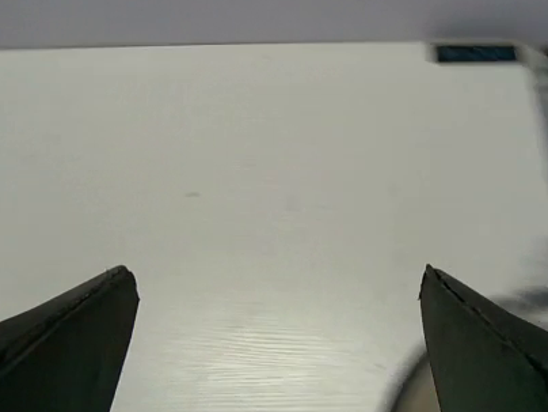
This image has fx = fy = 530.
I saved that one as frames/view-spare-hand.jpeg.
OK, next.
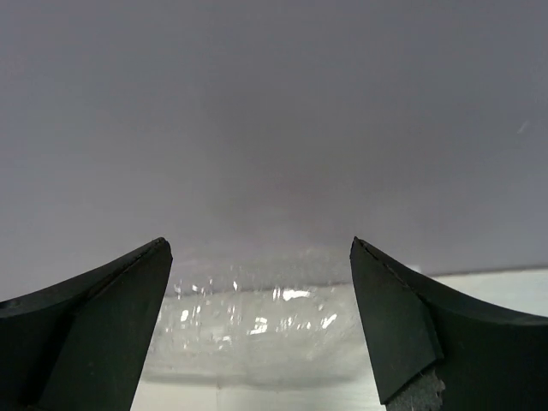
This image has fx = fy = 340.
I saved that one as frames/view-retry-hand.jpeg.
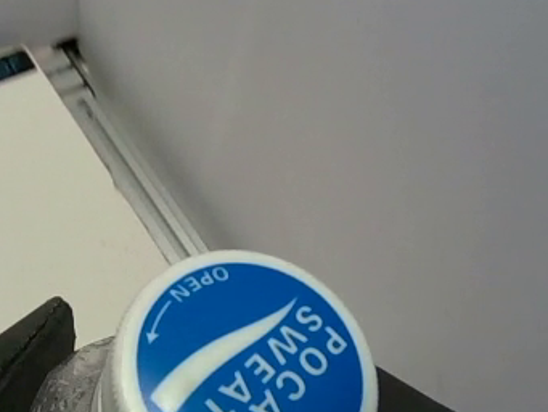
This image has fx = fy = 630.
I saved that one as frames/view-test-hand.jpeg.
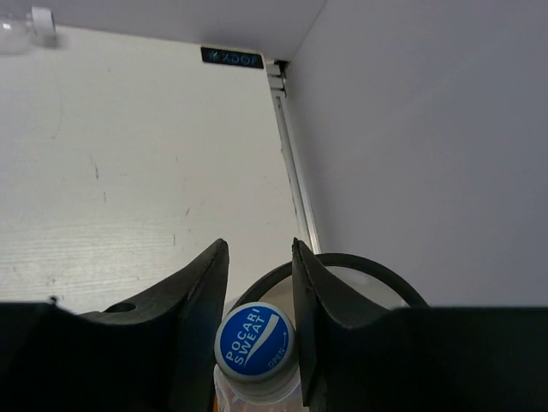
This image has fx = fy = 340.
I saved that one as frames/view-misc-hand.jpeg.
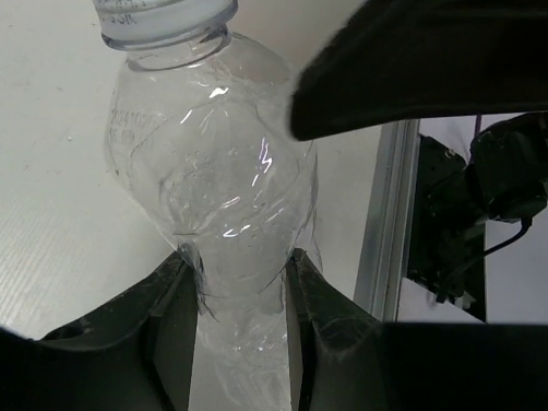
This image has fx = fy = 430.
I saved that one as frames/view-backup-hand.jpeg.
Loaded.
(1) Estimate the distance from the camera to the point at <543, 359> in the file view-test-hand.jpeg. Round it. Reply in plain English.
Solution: That's 33 cm.
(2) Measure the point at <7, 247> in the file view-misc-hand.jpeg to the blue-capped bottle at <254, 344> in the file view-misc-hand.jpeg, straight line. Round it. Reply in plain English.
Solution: 40 cm or so.
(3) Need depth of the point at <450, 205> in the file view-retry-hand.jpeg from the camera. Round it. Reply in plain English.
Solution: Close to 15 cm.
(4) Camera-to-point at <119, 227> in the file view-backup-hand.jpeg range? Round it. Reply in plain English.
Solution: 33 cm, roughly.
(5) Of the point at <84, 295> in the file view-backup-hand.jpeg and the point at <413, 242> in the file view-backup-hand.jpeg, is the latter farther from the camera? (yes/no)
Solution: Yes.
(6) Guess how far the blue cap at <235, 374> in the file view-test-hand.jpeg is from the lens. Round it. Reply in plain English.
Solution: Close to 7 cm.
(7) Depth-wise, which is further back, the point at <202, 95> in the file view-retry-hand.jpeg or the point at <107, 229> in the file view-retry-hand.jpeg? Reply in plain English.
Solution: I'd go with the point at <107, 229> in the file view-retry-hand.jpeg.
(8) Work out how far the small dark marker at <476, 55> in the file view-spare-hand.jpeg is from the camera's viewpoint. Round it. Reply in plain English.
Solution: 64 cm from the camera.
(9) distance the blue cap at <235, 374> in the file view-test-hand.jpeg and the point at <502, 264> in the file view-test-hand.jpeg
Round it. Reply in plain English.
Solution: About 29 cm apart.
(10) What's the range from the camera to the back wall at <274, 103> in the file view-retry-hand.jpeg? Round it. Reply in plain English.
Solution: I'd estimate 12 cm.
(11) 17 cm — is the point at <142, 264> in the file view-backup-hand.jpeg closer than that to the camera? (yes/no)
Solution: No.
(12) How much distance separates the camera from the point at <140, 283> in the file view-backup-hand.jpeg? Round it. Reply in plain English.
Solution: Its depth is about 10 cm.
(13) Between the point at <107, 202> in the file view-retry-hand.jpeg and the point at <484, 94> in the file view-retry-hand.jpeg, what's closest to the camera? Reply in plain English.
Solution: The point at <484, 94> in the file view-retry-hand.jpeg, I think.
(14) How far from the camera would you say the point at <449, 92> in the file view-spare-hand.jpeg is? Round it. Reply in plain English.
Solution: I'd estimate 62 cm.
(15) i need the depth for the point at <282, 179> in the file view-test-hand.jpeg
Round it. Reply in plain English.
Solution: Maybe 46 cm.
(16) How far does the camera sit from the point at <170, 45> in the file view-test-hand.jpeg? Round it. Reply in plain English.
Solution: Depth: 52 cm.
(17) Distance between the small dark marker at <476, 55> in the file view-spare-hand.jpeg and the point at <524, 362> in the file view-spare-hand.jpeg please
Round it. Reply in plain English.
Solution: It comes to 63 cm.
